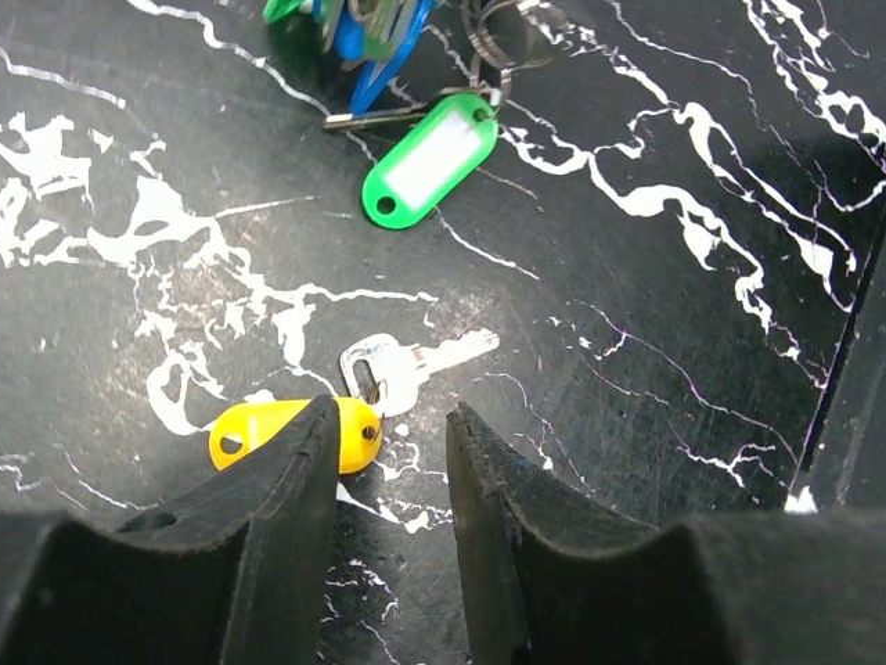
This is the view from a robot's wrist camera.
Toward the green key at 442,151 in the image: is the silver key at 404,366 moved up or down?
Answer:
up
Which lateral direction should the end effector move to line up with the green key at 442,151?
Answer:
right
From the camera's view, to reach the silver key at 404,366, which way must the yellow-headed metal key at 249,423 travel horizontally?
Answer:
right
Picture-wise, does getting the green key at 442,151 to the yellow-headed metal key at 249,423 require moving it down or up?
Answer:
down
